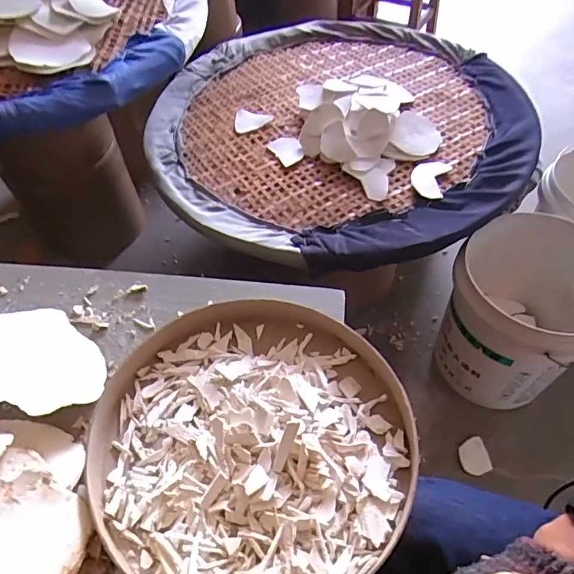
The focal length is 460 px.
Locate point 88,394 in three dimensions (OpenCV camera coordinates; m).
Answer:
(-0.210, 0.114, 0.487)

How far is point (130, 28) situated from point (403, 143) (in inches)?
24.37

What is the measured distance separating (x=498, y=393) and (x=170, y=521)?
760mm

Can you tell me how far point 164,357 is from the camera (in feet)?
1.699

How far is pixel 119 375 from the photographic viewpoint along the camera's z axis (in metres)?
0.485

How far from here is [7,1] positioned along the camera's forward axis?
90.7 cm

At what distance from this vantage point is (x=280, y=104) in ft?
3.597

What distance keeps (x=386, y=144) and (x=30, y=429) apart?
79.7 cm

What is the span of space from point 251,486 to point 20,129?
0.726 metres

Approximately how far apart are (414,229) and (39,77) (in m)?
0.741

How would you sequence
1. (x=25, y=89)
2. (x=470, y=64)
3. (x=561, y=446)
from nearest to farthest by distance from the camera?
(x=25, y=89) → (x=561, y=446) → (x=470, y=64)

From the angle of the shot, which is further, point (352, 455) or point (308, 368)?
point (308, 368)

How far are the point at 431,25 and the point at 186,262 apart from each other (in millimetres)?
859

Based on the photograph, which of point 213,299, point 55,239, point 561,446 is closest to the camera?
point 213,299

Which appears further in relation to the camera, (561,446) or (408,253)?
(561,446)

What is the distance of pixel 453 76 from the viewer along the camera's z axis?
3.398ft

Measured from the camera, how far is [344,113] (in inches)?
37.90

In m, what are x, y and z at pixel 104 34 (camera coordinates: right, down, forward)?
(-0.368, -0.510, 0.929)

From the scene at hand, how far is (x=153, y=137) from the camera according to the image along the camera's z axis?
1067 millimetres

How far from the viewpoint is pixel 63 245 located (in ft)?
4.023

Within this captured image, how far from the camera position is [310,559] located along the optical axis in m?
0.387

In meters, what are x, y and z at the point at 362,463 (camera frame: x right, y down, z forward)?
(0.071, 0.167, 0.437)

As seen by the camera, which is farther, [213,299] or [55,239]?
[55,239]
